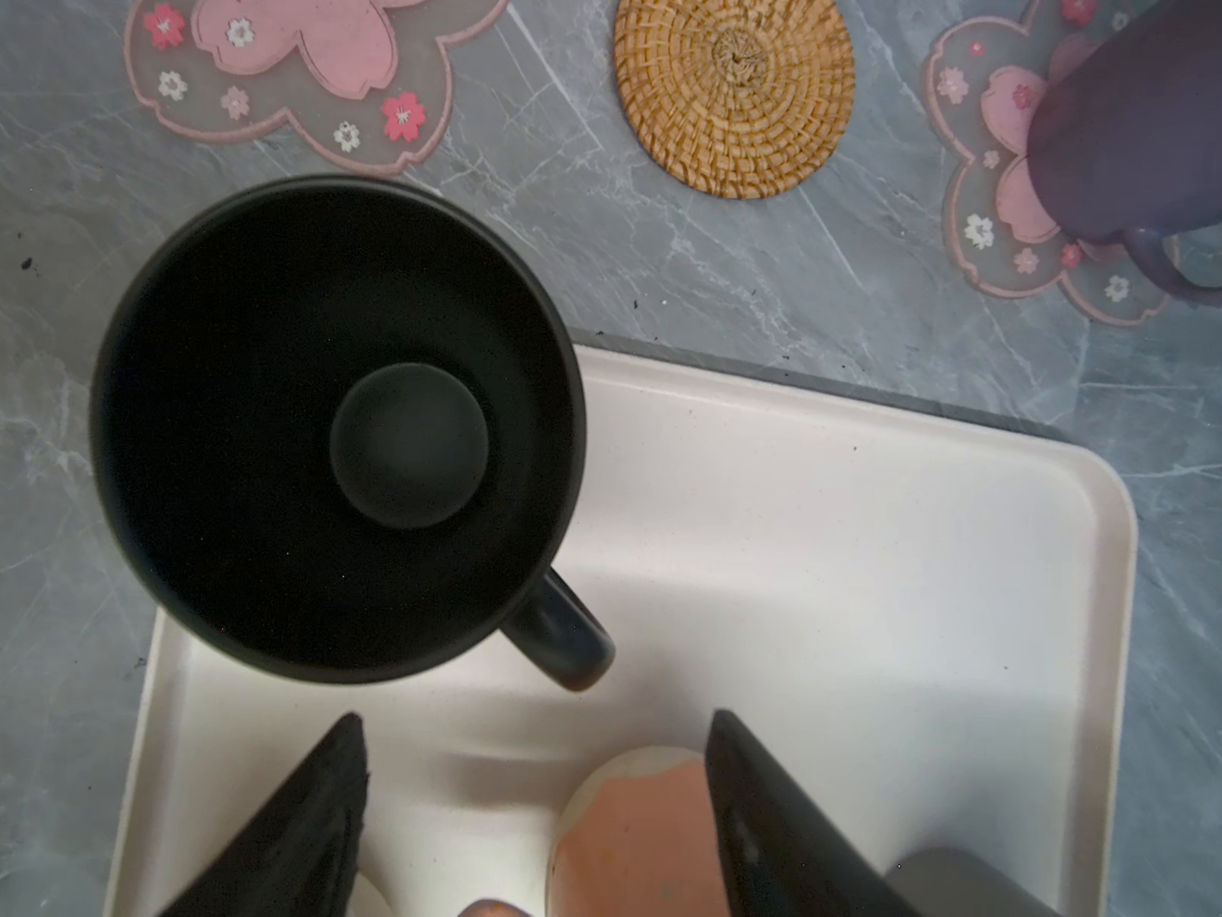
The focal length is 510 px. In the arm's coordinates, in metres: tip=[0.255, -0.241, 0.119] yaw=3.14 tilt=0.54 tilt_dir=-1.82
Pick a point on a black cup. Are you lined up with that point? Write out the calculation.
Black cup: pixel (335, 429)
Where the gripper would land: (492, 607)
Gap right in the picture ≈ -0.055 m
Gap up in the picture ≈ 0.063 m
Picture right, in the arm's axes = (cos(yaw), sin(yaw)) = (cos(3.14), sin(3.14)) = (-1.000, 0.002)
Picture up, in the arm's axes = (-sin(yaw), cos(yaw)) = (-0.002, -1.000)
Move = gap right * picture right + gap up * picture up = -0.055 * (-1.000, 0.002) + 0.063 * (-0.002, -1.000) = (0.055, -0.063) m
Target = tip + move = (0.255, -0.241) + (0.055, -0.063) = (0.310, -0.304) m
Length of the move = sqrt(0.055^2 + (-0.063)^2) = 0.084 m
Lined up (within 0.02 m)? 0.084 >= 0.02, so no
